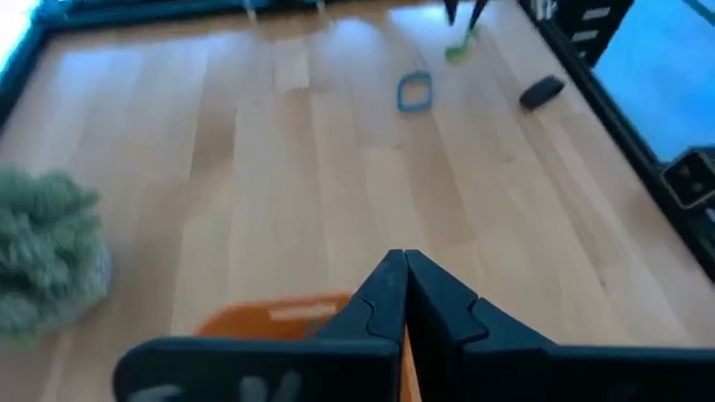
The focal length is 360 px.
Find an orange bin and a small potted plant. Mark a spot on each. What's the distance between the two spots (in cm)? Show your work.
Orange bin: pixel (279, 319), depth ≈ 24.9 cm
Small potted plant: pixel (56, 266), depth ≈ 24.1 cm
Offset across the image ≈ 15.4 cm
Depth offset = 24.9 - 24.1 = 0.8 cm
Straight-line distance = √(offset across the image² + depth offset²) = √(15.4² + 0.8²) = 15.4 cm
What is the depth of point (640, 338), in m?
0.28
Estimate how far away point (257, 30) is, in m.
0.54
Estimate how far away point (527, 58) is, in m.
0.48
